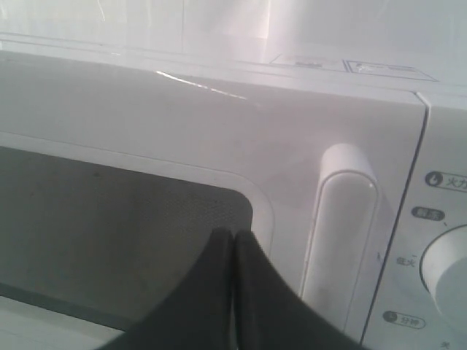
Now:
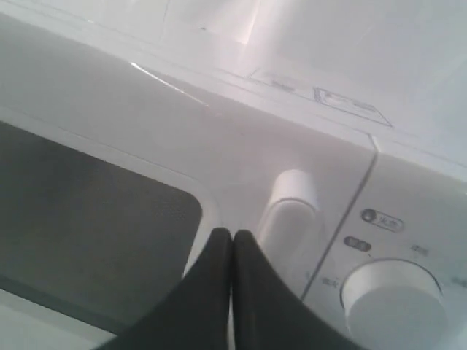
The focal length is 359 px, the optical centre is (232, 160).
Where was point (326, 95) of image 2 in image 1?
[358, 65]
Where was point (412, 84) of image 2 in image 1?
[454, 43]
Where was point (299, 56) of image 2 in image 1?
[325, 40]
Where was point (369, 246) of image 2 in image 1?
[442, 213]
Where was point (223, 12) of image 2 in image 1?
[240, 14]
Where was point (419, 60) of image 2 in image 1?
[455, 17]
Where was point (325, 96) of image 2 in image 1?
[356, 66]
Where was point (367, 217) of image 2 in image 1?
[433, 181]
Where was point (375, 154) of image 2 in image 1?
[426, 109]
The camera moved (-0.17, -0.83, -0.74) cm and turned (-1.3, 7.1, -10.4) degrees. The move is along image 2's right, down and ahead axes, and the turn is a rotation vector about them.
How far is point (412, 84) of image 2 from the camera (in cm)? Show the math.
Same point in image 1: (454, 43)
Lens distortion: small
Corrected for the turn = (454, 43) rotated by (1.3, -7.1, 10.4) degrees = (415, 78)
Parallax in y = 78 - 84 = -6 px, too small to triangulate
Depth ≈ 53.4 cm
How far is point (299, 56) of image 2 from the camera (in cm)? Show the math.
Same point in image 1: (325, 40)
Lens distortion: small
Corrected for the turn = (325, 40) rotated by (1.3, -7.1, 10.4) degrees = (300, 49)
Parallax in y = 49 - 56 = -7 px, too small to triangulate
Depth ≈ 54.0 cm
